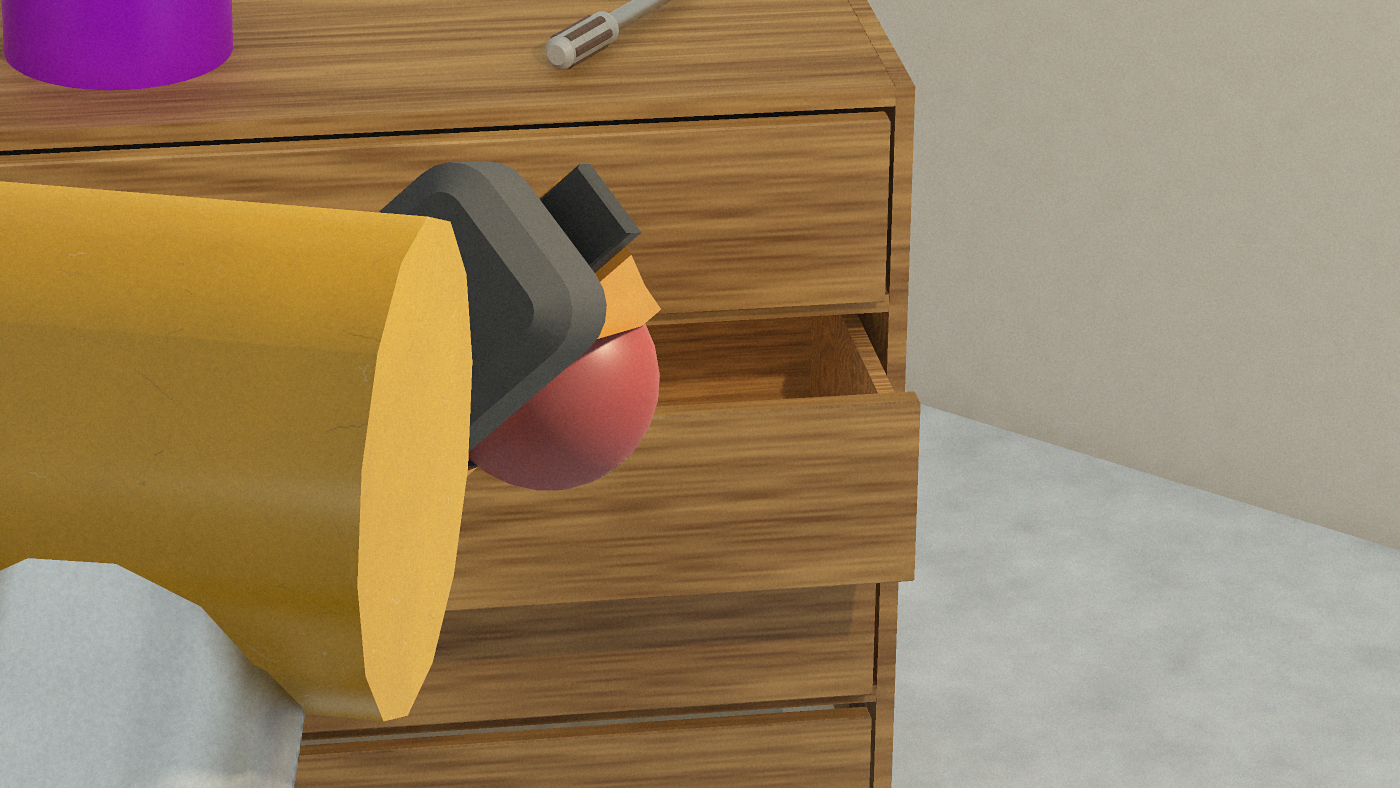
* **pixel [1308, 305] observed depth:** 3.17 m
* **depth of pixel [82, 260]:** 0.67 m
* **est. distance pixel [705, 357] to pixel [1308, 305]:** 0.69 m
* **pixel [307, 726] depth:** 2.50 m
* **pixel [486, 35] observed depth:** 2.48 m
